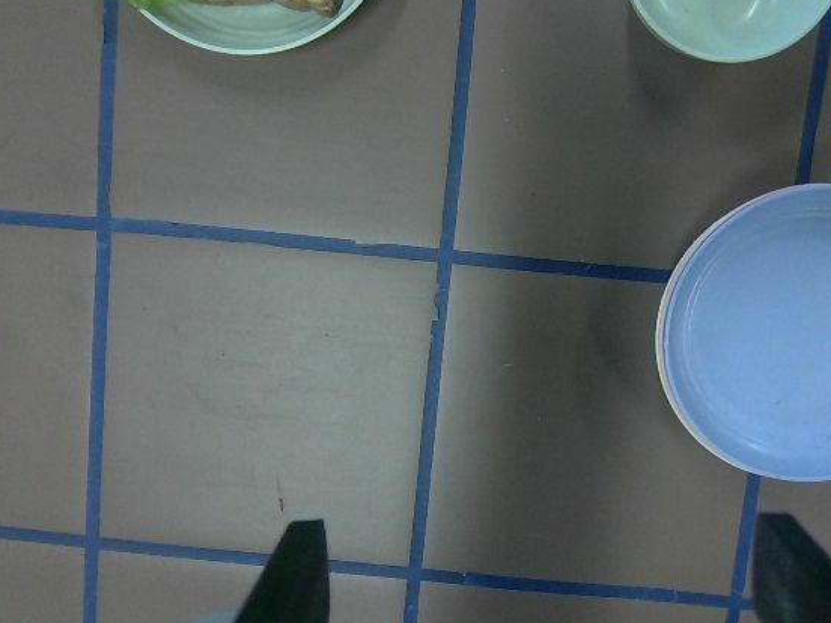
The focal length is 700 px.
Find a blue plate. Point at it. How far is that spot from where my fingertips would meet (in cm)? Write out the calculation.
Where the fingertips would meet: at (535, 532), depth ≈ 16.0 cm
Blue plate: at (810, 313), depth ≈ 49.5 cm
Ahead = object depth - fingertip depth = 49.5 - 16.0 = 33.5 cm
Right of the fingertips ≈ 22.1 cm
Down from the fingertips ≈ -3.3 cm
Distance = sqrt(ahead^2 + right^2 + down^2) = sqrt(33.5^2 + 22.1^2 + (-3.3)^2) = 40.3 cm
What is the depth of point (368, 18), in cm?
47.5
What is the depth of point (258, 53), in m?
0.46
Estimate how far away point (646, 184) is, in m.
0.49
